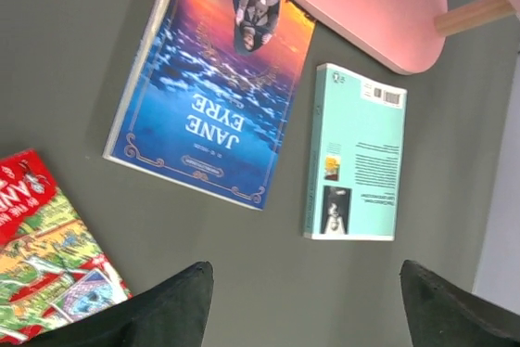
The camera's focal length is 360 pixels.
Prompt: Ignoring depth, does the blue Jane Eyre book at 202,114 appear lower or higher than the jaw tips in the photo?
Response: Higher.

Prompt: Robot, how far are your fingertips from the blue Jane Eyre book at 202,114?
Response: Roughly 212 mm.

